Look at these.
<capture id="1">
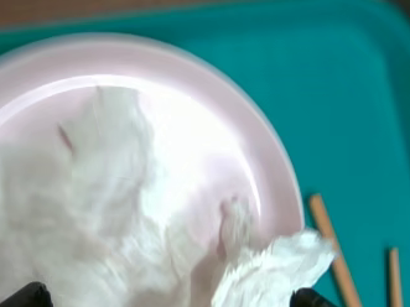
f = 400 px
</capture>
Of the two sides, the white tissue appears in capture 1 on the left.
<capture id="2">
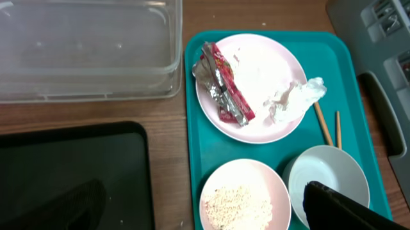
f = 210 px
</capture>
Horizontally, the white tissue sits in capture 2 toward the right.
